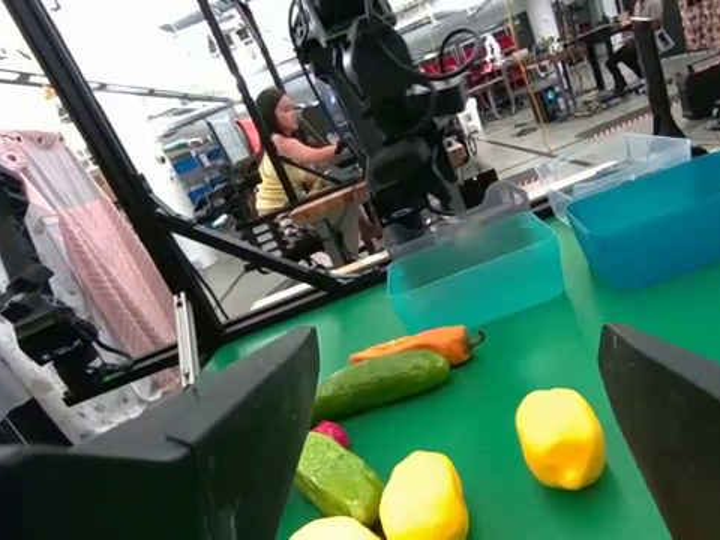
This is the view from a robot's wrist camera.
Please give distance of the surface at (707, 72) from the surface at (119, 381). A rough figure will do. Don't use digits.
four hundred ninety-four centimetres
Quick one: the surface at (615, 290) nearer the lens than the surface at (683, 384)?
nope
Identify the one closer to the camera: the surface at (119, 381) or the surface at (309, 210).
the surface at (119, 381)
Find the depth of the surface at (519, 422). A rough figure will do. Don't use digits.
thirty-two centimetres
